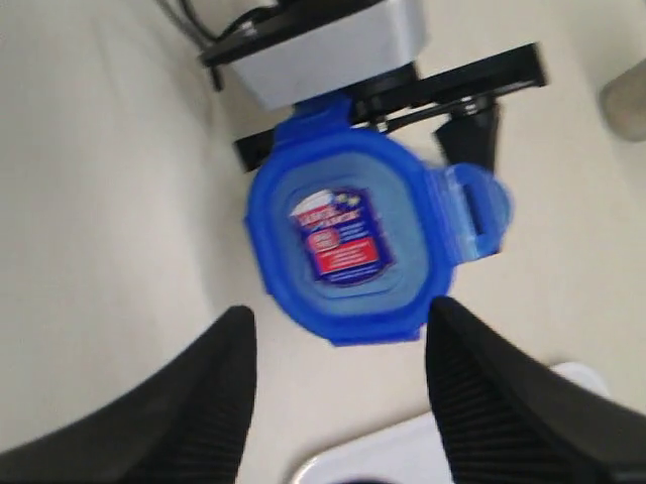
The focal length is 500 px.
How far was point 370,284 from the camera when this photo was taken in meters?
0.208

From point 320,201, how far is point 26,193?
211 millimetres

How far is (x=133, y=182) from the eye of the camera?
335mm

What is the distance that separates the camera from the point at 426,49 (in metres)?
0.432

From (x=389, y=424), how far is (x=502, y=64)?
25.0 cm

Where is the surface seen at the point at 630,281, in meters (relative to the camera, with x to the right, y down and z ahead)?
(0.272, 0.052, 0.444)

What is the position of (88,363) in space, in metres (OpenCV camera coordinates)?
(-0.143, 0.086, 0.307)

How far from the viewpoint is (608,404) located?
0.071 metres

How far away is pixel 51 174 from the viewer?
1.052 feet

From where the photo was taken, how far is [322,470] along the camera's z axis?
335 millimetres

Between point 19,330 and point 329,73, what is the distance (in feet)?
0.803

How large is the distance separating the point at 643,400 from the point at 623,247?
13.1cm

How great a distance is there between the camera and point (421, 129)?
41.3 centimetres

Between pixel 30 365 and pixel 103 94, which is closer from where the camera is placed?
pixel 30 365

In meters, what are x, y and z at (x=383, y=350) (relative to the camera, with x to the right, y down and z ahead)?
(0.045, 0.093, 0.365)

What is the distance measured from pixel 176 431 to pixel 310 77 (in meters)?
0.158

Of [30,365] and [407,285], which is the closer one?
[407,285]

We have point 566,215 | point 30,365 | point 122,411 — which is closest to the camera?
point 122,411

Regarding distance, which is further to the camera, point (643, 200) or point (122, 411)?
point (643, 200)

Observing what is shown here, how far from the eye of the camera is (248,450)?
0.326 meters

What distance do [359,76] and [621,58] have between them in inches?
16.95

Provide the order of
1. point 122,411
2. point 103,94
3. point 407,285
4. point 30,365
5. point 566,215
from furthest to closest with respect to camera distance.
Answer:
point 566,215 → point 103,94 → point 30,365 → point 407,285 → point 122,411

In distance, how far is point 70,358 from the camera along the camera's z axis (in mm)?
305
